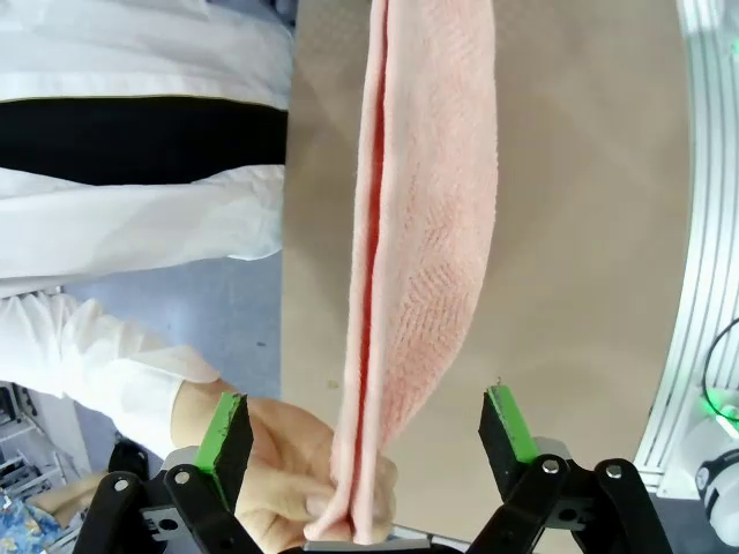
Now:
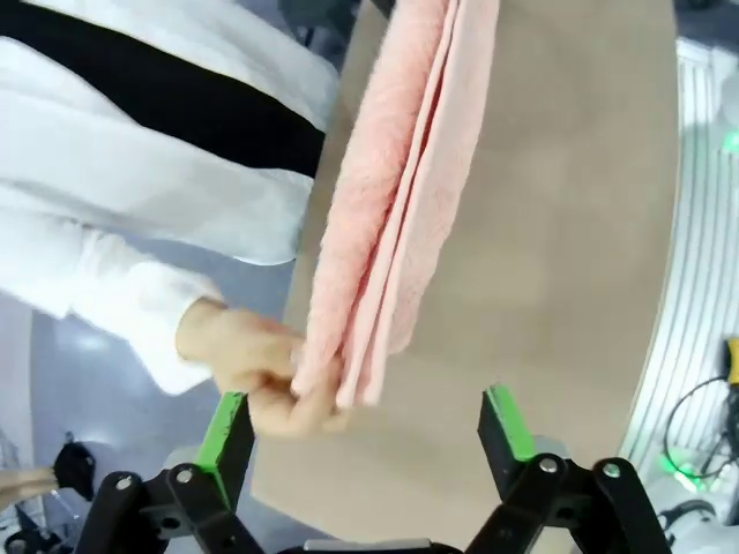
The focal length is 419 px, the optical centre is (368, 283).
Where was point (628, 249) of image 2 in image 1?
[644, 185]
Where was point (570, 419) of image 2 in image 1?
[599, 380]
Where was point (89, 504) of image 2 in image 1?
hidden
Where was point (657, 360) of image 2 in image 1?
[688, 297]
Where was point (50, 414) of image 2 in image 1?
[96, 418]
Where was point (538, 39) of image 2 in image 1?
out of view
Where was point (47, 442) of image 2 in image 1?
[99, 446]
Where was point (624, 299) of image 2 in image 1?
[645, 243]
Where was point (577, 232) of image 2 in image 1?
[584, 172]
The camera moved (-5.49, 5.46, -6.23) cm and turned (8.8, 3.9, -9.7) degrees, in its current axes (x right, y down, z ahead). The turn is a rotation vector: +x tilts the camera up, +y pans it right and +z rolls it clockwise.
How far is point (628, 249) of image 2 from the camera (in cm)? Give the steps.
In image 1: (644, 185)
Lens distortion: too large to triangulate
Estimated depth ≈ 54.3 cm
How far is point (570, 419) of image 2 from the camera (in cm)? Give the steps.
In image 1: (599, 380)
Lens distortion: too large to triangulate
Estimated depth ≈ 56.3 cm
